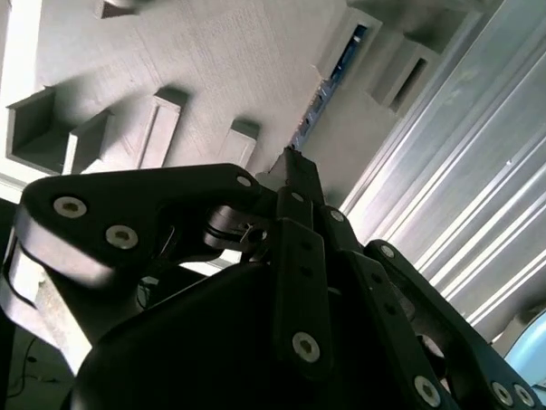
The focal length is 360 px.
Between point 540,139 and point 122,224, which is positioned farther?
point 540,139

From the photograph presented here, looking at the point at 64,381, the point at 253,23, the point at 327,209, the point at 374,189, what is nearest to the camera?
the point at 327,209

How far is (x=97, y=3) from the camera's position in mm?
151

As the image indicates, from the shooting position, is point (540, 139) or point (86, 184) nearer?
point (86, 184)

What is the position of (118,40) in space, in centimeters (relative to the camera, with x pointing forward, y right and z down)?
(19.3, -8.5, -9.1)

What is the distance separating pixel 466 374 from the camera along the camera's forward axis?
9.0 centimetres

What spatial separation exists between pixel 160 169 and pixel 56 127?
0.163 metres

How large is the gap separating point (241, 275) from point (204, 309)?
15 mm

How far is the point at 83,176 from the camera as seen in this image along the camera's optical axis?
0.278ft

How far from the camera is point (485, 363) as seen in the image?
9.0 centimetres

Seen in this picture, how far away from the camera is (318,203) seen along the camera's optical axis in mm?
135

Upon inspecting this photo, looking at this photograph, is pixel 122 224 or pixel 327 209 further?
pixel 327 209

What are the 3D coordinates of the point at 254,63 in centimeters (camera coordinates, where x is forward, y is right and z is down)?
(19.9, -1.0, -7.9)

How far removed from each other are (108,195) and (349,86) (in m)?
0.161

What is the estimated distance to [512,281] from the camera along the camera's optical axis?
0.288 m

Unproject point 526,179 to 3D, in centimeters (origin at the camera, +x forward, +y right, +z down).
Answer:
(24.2, 17.2, -1.7)

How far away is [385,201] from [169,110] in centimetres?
15.5

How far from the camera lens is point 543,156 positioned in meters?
0.233

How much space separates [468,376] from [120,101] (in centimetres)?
21.3

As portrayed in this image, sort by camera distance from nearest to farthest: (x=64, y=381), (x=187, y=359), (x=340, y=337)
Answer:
(x=187, y=359)
(x=340, y=337)
(x=64, y=381)

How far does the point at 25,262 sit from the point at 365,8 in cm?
18.8

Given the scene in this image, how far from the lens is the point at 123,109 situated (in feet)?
0.702

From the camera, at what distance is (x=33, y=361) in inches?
59.99
